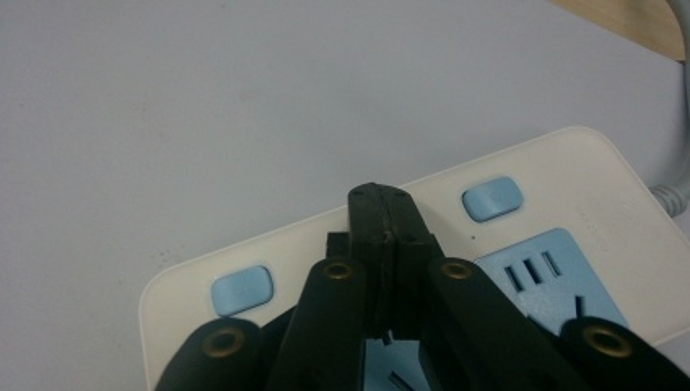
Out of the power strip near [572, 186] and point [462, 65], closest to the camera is the power strip near [572, 186].
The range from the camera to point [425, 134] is 15.8 cm.
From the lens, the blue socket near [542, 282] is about 10.3 cm away.
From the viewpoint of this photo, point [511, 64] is 17.1 cm away.
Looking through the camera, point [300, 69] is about 17.6 cm away.
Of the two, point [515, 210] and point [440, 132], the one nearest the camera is point [515, 210].
